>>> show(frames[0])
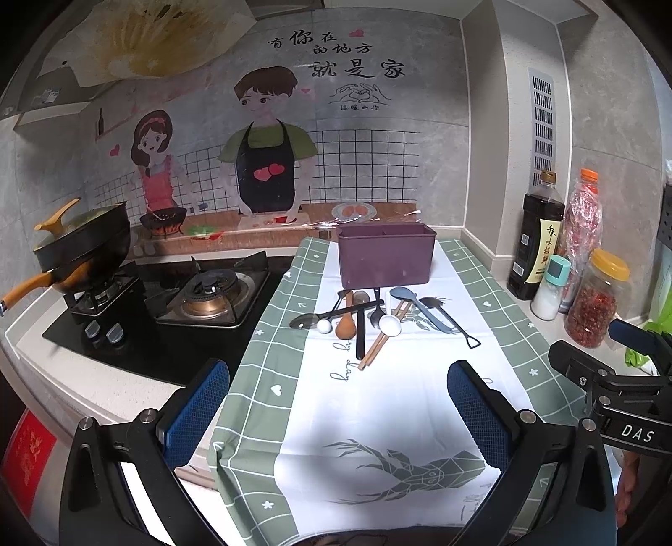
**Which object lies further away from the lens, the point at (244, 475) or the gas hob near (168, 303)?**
gas hob near (168, 303)

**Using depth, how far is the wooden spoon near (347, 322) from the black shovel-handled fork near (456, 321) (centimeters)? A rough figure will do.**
18

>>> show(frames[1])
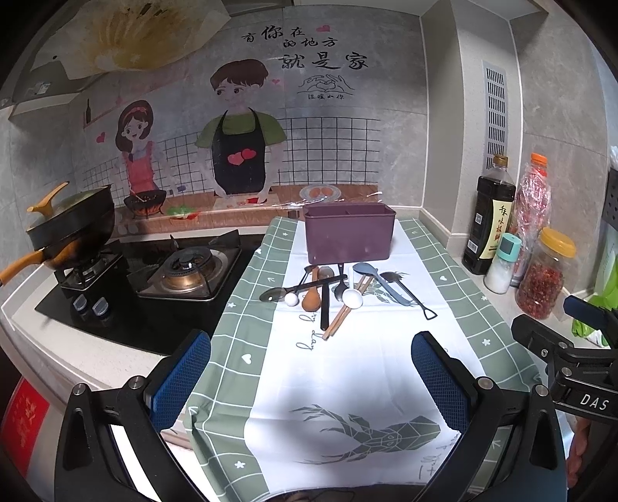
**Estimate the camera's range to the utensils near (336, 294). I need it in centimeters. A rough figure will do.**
41

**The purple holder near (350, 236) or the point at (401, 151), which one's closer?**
purple holder near (350, 236)

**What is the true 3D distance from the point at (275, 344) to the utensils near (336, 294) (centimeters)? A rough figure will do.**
15

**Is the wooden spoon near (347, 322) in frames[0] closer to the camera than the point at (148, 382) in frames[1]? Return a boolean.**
false

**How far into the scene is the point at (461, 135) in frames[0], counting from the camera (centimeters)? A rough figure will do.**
54

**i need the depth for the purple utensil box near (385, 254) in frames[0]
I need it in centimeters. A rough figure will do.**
47

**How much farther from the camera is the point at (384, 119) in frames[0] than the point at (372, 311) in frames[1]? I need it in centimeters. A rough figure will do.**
17

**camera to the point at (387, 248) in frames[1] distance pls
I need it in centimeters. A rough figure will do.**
49

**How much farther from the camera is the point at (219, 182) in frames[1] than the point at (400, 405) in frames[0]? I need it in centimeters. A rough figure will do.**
38

